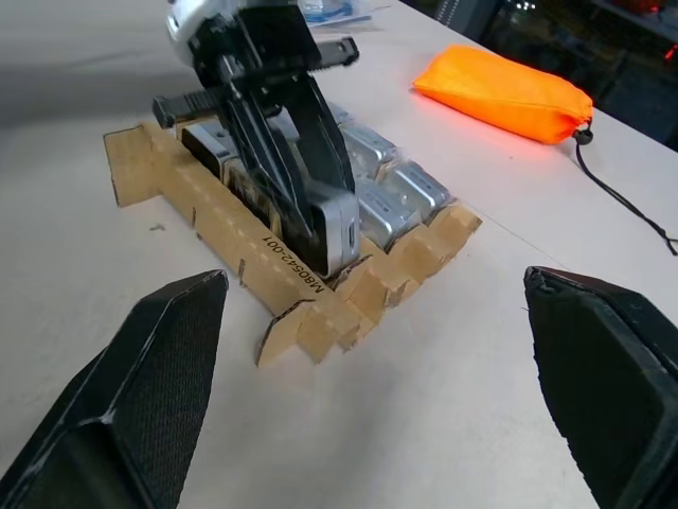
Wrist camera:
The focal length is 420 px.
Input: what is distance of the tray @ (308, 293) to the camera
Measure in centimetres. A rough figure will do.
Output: 20 centimetres
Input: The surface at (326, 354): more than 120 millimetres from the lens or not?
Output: yes
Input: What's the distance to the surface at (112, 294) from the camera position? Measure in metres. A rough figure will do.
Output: 0.22 metres
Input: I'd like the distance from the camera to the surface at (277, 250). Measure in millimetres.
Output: 217 millimetres
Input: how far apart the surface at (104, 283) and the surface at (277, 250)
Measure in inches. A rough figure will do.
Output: 4 inches
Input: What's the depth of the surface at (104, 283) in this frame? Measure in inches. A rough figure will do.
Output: 9 inches
